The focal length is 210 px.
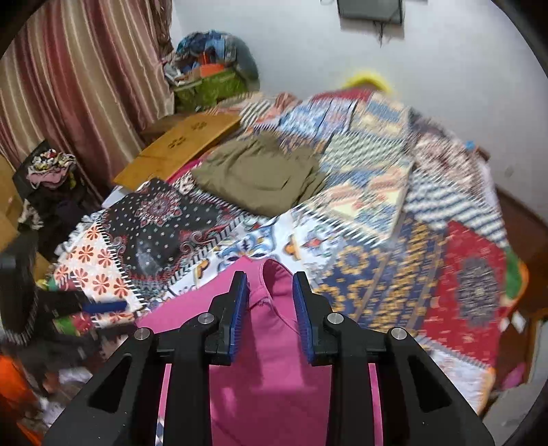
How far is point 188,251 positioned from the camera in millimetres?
319

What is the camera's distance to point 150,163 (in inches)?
26.23

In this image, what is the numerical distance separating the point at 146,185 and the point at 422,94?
155.0 centimetres

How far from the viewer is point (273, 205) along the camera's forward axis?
34.8 cm

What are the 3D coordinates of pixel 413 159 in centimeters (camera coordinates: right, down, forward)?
(31.3, -14.4, 35.8)

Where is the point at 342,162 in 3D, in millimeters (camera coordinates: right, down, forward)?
(179, -155, 469)

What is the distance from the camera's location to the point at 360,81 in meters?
1.08

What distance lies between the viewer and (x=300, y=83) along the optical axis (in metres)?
1.31

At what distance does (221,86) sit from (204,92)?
13.3cm

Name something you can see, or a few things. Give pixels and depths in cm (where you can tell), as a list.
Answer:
- pink pants (274, 377)
- olive pants (264, 172): 41.3 cm

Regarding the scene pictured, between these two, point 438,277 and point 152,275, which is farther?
point 152,275

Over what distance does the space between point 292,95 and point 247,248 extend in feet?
2.97

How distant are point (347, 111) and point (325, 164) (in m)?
0.23

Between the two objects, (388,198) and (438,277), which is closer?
(438,277)

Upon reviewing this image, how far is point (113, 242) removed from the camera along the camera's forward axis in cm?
32.4

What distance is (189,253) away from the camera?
0.32 metres

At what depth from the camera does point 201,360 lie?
57 mm

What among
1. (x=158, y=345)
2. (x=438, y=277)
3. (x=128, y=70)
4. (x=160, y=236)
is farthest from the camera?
(x=128, y=70)
